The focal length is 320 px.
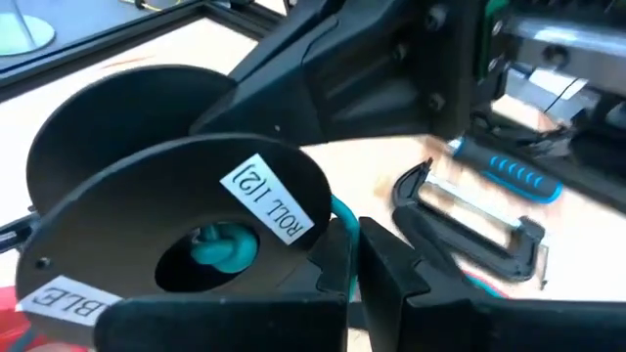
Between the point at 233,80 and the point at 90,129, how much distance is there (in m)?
0.040

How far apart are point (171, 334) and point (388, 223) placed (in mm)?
276

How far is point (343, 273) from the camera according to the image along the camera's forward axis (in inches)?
2.64

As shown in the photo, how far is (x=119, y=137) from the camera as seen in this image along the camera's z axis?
85mm

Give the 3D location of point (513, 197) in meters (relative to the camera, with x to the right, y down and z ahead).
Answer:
(0.226, 0.020, 0.361)

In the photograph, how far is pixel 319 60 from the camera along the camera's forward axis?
0.091 m

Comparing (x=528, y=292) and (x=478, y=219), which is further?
(x=478, y=219)

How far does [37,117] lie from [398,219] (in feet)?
1.091

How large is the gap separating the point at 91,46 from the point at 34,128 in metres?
0.126

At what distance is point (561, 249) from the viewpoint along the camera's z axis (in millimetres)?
326

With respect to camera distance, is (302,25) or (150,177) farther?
(302,25)

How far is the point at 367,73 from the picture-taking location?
0.100 m

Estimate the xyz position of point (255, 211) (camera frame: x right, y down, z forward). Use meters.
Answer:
(-0.017, 0.009, 0.088)

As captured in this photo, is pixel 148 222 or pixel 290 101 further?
pixel 290 101

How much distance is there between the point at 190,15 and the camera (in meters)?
0.445

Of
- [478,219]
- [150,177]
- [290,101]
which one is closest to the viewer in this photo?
[150,177]

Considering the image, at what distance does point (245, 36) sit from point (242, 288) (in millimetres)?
425

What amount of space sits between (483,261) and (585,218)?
18.6 centimetres

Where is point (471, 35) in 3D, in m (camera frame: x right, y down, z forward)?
(0.042, -0.039, 0.085)

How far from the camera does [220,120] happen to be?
0.090 meters

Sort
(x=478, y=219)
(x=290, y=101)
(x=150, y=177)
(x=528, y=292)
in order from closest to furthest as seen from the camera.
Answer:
(x=150, y=177)
(x=290, y=101)
(x=528, y=292)
(x=478, y=219)

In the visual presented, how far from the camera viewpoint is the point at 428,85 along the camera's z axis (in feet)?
0.321

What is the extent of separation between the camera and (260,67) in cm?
9.7
